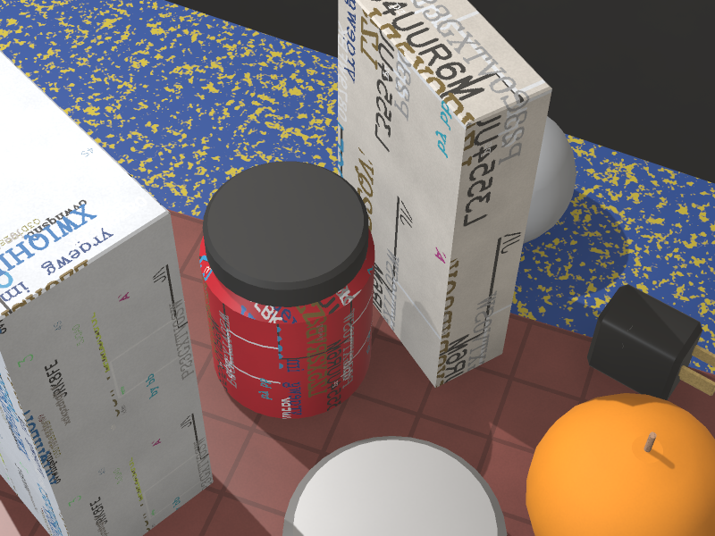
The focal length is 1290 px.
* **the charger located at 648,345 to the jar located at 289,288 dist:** 159 millimeters
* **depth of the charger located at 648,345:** 534 millimeters
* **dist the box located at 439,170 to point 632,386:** 157 millimeters
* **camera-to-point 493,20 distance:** 971 millimeters
